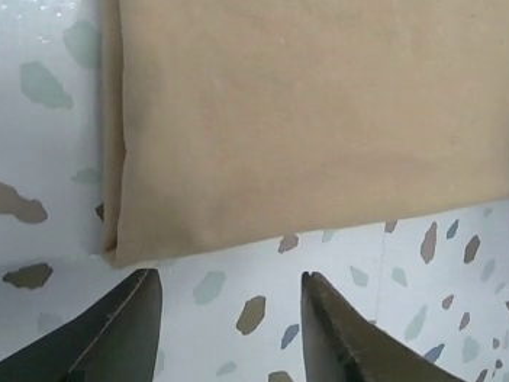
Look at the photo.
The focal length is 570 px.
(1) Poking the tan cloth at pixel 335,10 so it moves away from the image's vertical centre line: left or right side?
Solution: left
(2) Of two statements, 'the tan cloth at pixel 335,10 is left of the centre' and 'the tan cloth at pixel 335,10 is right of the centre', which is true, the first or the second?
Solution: the second
